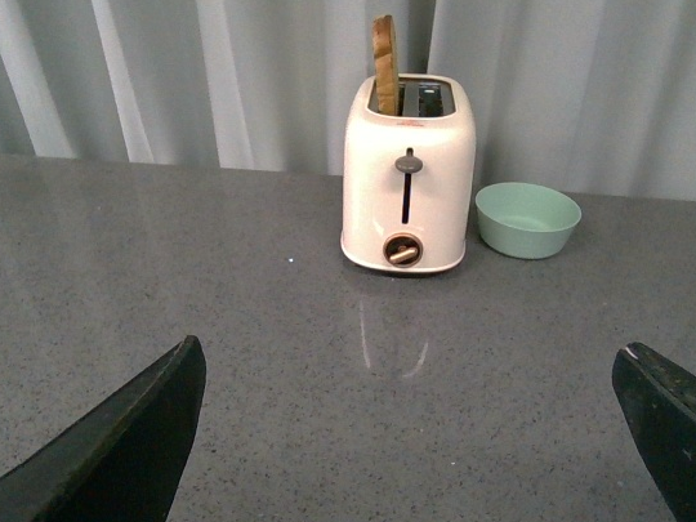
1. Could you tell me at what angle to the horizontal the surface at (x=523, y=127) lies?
86 degrees
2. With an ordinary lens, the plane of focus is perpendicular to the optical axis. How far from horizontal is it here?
57 degrees
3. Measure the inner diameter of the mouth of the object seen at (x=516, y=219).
5 inches
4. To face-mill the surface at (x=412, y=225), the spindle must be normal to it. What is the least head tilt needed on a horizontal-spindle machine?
2 degrees
